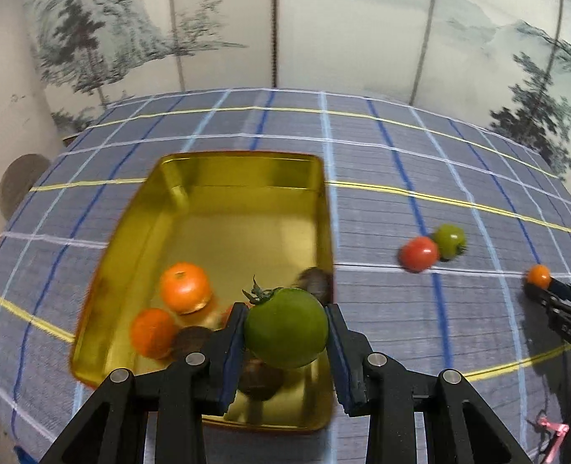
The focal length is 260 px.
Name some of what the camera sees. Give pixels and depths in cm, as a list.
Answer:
- red tomato (418, 253): 20.6 cm
- gold tin (237, 168): 26.5 cm
- green tomato (449, 240): 21.1 cm

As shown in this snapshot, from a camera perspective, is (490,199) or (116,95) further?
(116,95)

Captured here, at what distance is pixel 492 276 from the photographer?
215 millimetres

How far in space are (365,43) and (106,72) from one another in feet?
3.846

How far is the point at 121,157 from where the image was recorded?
343 mm

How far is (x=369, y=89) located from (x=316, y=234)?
0.774 metres

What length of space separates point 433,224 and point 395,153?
0.141m

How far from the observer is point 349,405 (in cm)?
6.2

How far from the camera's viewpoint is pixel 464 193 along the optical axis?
0.994 feet

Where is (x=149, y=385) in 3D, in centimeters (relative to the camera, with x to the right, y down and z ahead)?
(-4.4, 4.9, 6.3)

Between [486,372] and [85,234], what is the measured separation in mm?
449

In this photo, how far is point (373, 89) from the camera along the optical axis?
0.768 meters

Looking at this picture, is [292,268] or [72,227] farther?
[72,227]

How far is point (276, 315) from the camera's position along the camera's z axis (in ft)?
0.306

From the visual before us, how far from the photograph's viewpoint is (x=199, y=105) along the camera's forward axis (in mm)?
457

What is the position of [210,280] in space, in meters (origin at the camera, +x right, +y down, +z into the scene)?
(-0.064, 0.041, 0.211)

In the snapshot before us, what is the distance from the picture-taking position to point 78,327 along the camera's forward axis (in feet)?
0.414
